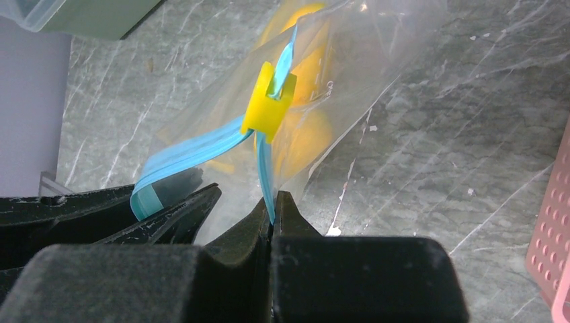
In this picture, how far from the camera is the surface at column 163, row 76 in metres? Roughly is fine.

~0.41 m

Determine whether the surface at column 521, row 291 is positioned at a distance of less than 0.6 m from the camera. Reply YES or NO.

YES

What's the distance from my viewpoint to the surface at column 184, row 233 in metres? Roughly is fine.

~0.17 m

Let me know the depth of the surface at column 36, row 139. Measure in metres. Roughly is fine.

~0.50 m

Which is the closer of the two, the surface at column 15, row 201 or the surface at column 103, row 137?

the surface at column 15, row 201

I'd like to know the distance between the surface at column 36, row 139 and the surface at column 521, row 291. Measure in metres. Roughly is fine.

~0.72 m

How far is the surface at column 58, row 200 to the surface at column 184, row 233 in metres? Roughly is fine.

~0.06 m

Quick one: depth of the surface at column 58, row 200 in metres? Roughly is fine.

~0.14 m

